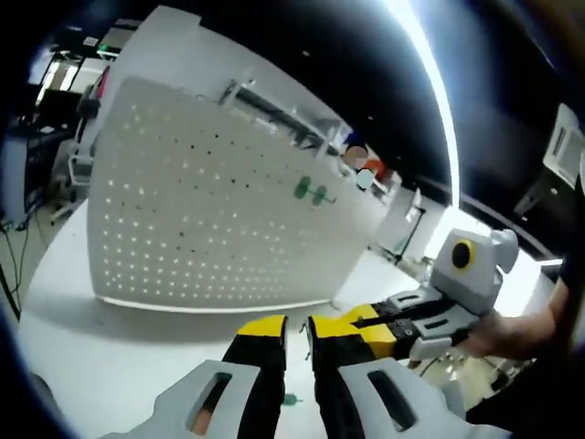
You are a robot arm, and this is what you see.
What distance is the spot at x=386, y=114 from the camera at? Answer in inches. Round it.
around 108 in
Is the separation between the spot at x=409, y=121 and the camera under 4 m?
yes
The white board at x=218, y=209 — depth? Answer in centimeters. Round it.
around 28 cm
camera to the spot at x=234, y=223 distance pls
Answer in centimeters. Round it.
around 31 cm
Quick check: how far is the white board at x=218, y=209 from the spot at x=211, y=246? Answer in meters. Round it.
around 0.07 m
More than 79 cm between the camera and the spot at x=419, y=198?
yes
